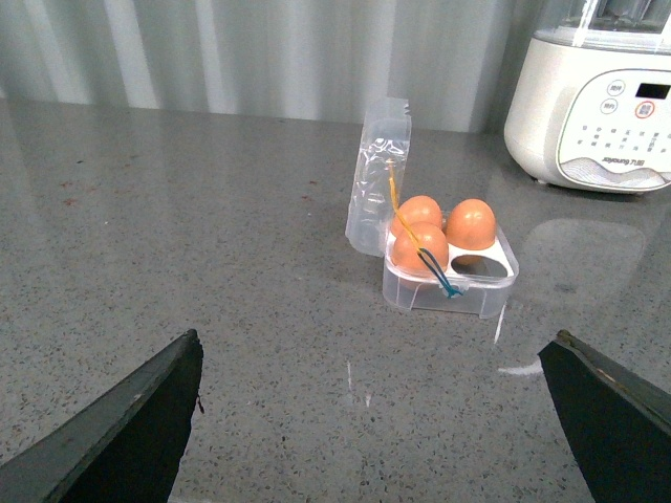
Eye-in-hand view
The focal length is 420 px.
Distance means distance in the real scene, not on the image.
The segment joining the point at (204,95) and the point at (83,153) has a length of 10 inches.
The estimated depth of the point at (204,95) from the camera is 30 inches.
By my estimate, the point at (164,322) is 12 inches from the camera.
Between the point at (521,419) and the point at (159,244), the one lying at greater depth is the point at (159,244).
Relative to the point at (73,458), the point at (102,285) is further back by 10 inches.
